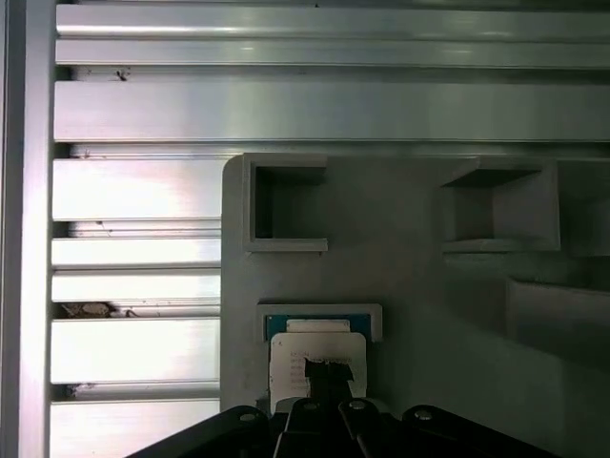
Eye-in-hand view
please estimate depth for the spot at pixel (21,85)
18.8 cm
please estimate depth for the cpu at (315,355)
16.7 cm
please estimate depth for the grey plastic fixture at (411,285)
18.5 cm
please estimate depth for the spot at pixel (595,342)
13.6 cm
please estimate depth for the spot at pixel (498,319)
18.6 cm
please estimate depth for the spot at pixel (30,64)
18.8 cm
